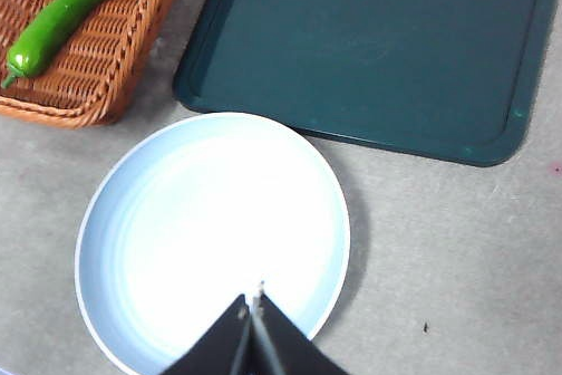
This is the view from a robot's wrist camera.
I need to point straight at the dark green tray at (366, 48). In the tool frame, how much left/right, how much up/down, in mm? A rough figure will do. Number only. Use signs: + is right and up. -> (87, 47)
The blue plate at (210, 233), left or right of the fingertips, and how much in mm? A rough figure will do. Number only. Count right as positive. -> -32
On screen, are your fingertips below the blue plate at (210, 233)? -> yes
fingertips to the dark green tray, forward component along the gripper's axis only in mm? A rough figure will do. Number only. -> 299
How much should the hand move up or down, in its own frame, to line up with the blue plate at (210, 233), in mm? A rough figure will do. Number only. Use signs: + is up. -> -80
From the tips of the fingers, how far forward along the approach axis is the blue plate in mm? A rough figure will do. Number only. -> 238
